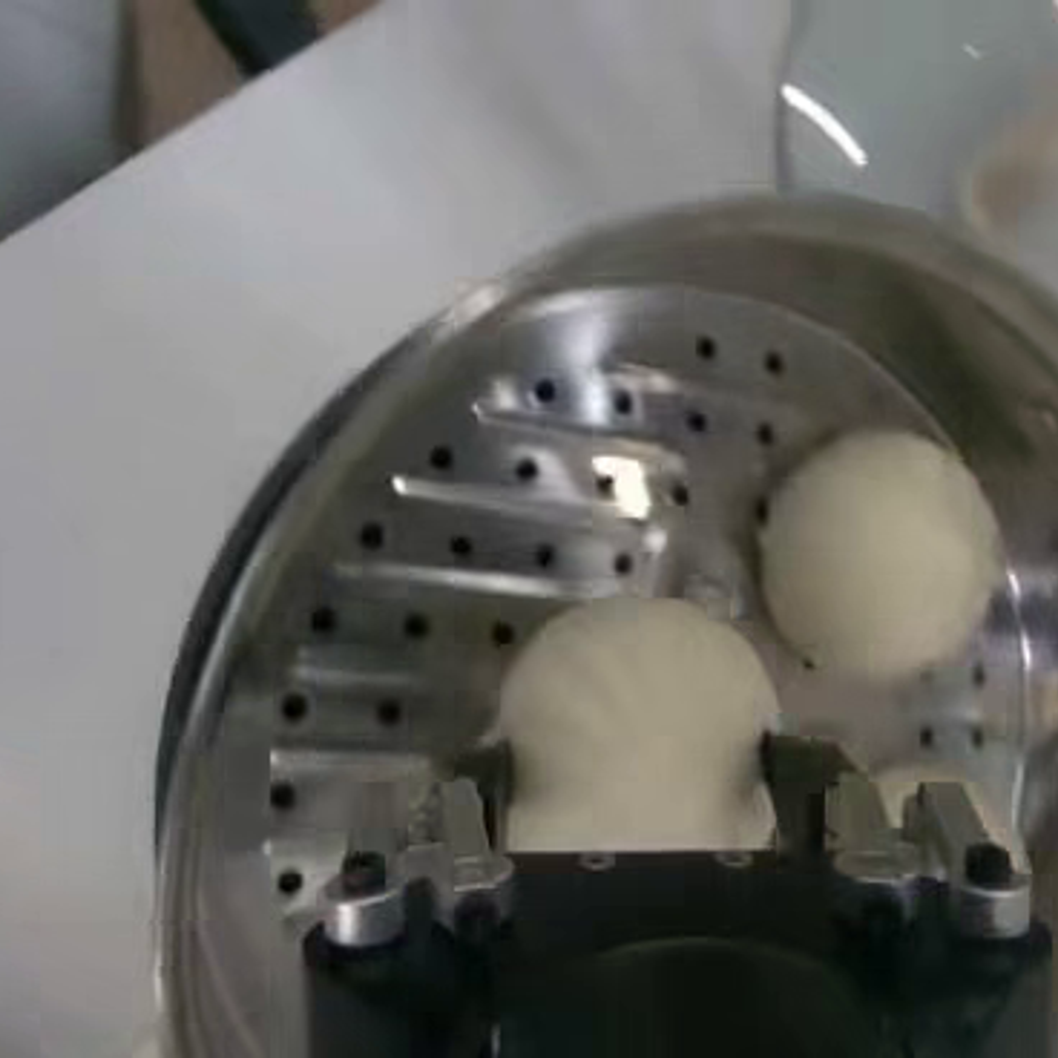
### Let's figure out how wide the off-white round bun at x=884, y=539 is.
~7.0 cm

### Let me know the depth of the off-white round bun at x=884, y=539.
~27.3 cm

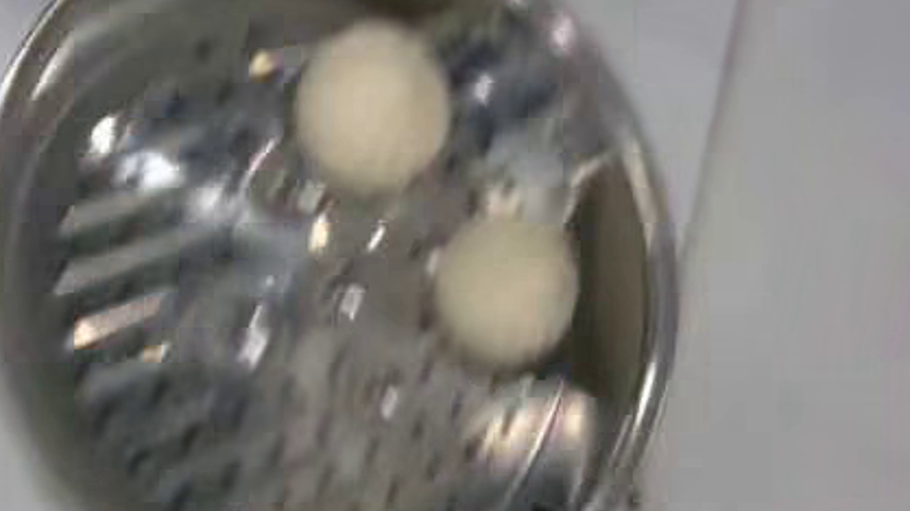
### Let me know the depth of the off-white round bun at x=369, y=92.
~31.9 cm

